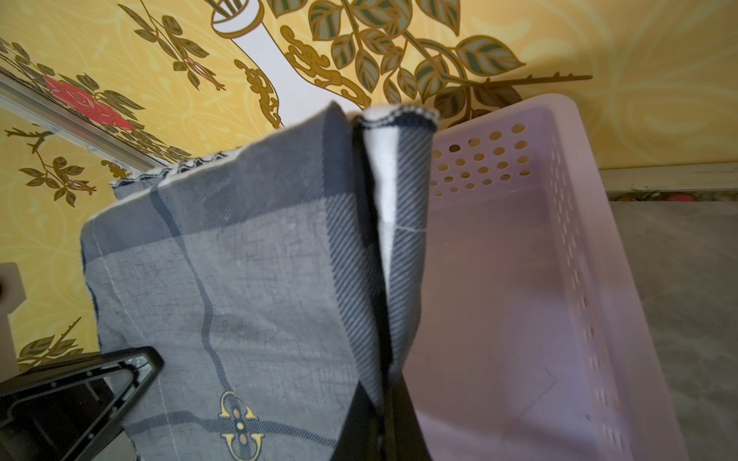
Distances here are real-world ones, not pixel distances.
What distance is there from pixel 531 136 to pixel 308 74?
7.53 inches

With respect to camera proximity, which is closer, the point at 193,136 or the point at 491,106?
the point at 491,106

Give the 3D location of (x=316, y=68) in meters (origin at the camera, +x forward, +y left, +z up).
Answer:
(0.226, 0.052, 0.133)

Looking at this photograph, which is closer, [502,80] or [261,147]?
[261,147]

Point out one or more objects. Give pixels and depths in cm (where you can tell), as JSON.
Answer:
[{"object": "pillowcase", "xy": [239, 279], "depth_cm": 11.1}, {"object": "basket", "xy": [559, 239]}]

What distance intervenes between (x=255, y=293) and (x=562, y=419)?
0.624 feet

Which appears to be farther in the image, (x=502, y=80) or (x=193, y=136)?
(x=193, y=136)

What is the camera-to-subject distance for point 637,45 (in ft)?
0.47

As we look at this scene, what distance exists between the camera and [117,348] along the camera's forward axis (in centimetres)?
18.5

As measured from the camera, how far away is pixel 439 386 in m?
0.20

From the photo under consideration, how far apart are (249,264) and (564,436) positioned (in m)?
0.20

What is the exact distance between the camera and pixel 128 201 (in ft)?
0.47

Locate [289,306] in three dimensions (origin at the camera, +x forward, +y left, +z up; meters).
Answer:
(0.096, 0.032, -0.026)

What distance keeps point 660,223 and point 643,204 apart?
1.6 cm

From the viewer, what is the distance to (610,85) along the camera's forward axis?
6.46 inches

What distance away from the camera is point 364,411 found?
0.235 ft

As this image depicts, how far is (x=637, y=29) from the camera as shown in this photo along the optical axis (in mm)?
138

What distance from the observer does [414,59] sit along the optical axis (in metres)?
0.19
